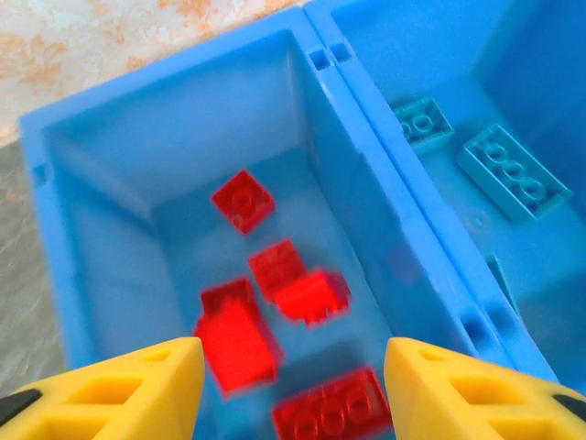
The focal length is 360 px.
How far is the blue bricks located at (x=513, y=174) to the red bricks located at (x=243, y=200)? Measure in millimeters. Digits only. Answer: 185
